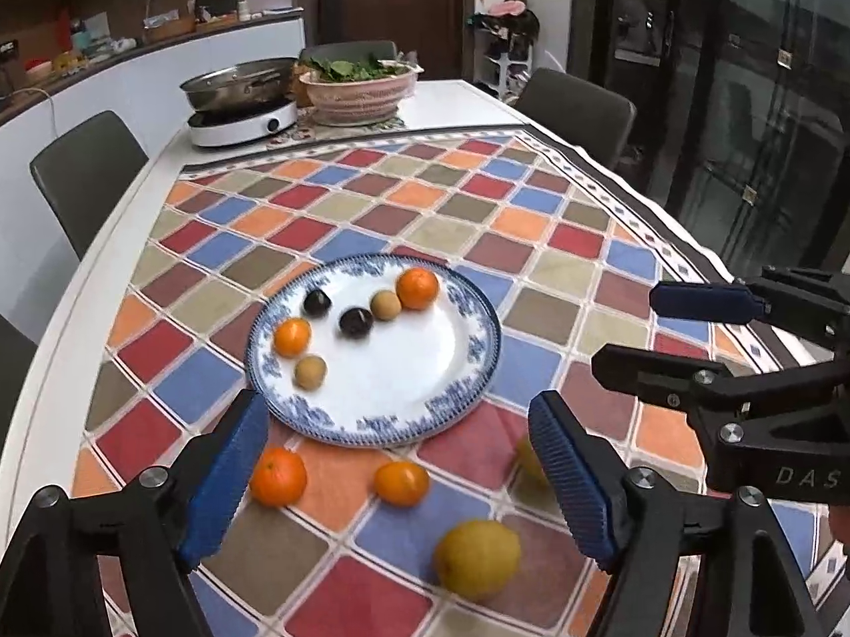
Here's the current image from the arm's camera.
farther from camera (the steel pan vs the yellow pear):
The steel pan
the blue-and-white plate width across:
8.4 inches
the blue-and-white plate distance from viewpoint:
12.9 inches
